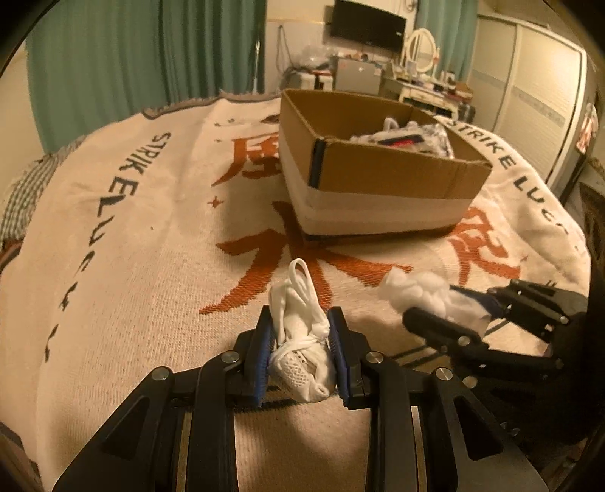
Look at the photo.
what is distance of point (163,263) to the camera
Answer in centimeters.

18.3 centimeters

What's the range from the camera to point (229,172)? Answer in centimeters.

29.9 centimeters

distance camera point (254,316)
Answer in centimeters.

17.0 centimeters

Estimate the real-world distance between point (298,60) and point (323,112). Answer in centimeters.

183.5 centimeters

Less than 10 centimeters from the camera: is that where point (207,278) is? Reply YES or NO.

NO

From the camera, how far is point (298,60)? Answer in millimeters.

1447 millimeters

